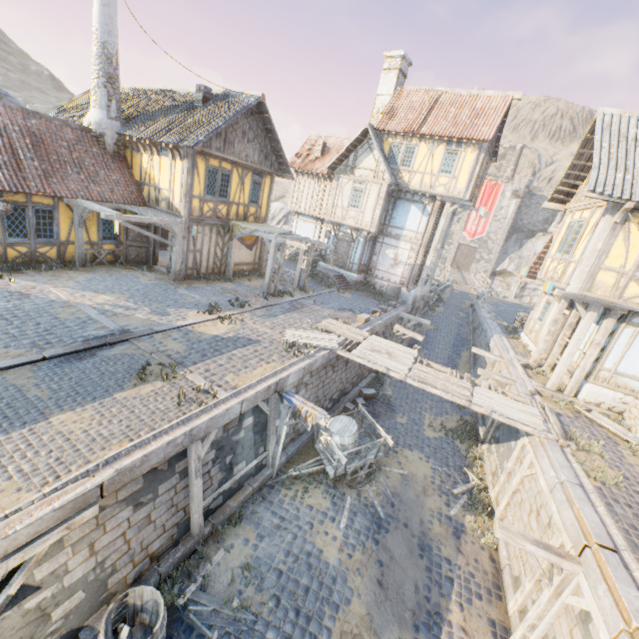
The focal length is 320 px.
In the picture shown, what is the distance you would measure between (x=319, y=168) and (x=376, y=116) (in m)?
5.02

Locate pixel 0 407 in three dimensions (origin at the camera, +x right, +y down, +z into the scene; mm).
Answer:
(-6127, 1697, 6137)

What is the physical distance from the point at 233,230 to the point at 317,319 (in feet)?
22.0

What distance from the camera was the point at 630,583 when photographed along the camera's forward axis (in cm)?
542

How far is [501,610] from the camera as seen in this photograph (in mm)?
7852

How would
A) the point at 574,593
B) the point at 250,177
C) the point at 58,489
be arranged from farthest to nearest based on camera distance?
the point at 250,177, the point at 574,593, the point at 58,489

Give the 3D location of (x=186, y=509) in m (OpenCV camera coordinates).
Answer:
(-3.03, 4.33, 7.27)

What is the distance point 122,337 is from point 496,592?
1224cm

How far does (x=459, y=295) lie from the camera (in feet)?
107

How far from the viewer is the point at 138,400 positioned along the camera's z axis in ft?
23.5

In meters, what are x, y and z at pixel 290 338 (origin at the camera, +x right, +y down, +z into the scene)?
(-1.07, 0.70, 11.56)

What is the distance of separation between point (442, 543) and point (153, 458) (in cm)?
833

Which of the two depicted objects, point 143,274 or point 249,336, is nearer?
point 249,336

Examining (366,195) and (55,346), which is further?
(366,195)

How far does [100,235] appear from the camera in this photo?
14.6 meters

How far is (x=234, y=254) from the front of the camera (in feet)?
57.0

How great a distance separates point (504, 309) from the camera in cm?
2800

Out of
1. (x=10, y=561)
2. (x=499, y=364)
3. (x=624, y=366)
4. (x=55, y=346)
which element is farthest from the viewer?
(x=499, y=364)

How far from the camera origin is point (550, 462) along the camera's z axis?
8367 millimetres

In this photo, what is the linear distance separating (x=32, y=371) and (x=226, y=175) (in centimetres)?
1189

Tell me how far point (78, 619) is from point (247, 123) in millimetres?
17536

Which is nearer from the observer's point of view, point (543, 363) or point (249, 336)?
point (249, 336)

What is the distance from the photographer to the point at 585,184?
40.7 ft
